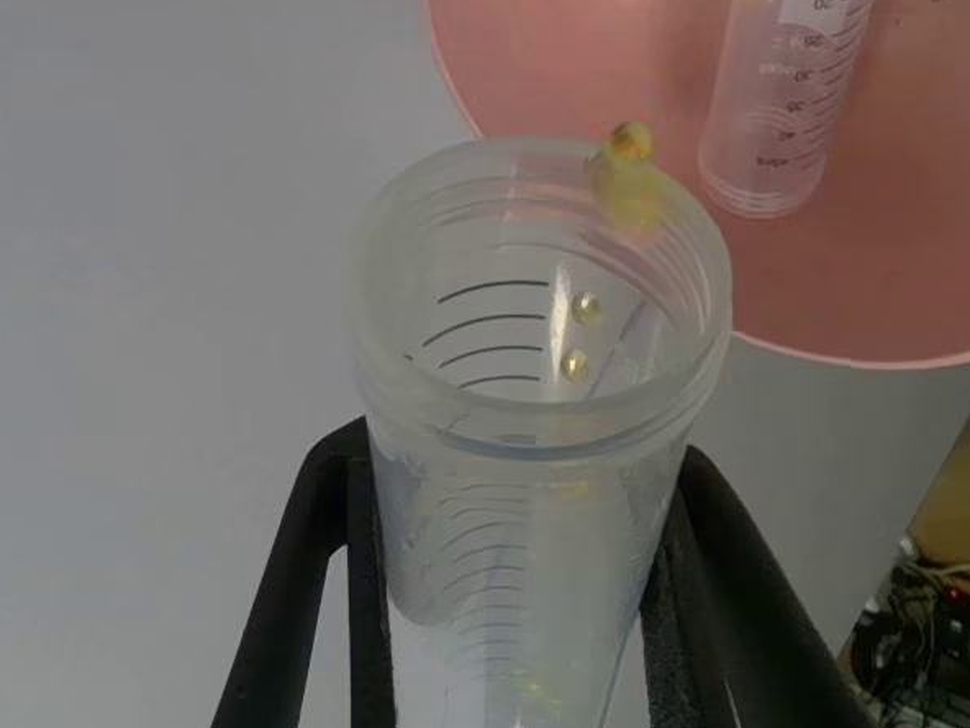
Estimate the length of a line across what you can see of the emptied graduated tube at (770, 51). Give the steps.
Real span: about 2.8 cm
Opposite edges: (724, 41), (850, 70)
Apparent span = sqrt((850 - 724)^2 + (70 - 41)^2) = 129 px
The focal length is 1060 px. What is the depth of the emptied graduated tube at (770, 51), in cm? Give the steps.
Distance = focal length * real span / apparent span = 1060 * 2.8 / 129 = 23.0 cm
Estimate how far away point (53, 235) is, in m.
0.27
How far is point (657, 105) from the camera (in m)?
0.28
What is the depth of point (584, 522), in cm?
9.8
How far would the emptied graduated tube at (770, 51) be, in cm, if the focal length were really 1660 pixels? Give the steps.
Distance = focal length * real span / apparent span = 1660 * 2.8 / 129 = 36.0 cm
